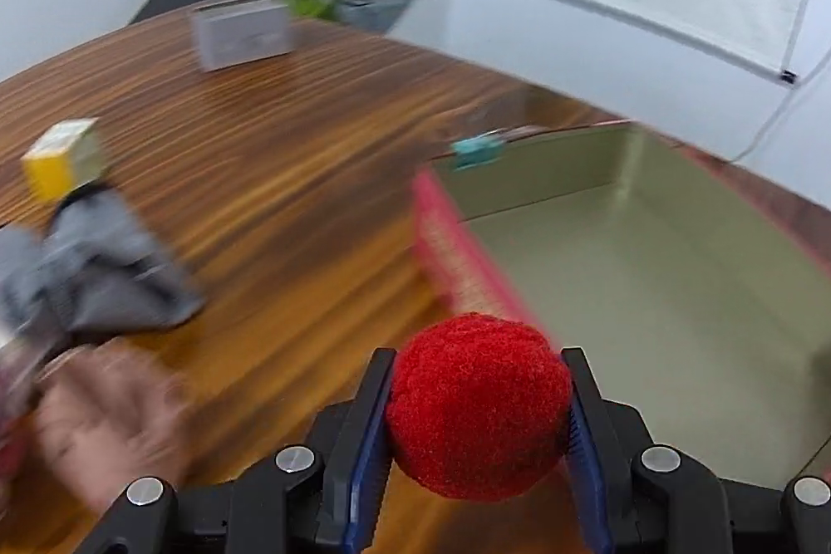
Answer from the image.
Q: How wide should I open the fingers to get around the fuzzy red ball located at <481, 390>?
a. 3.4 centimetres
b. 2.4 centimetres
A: a. 3.4 centimetres
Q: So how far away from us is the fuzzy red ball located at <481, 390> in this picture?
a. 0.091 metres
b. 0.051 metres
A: a. 0.091 metres
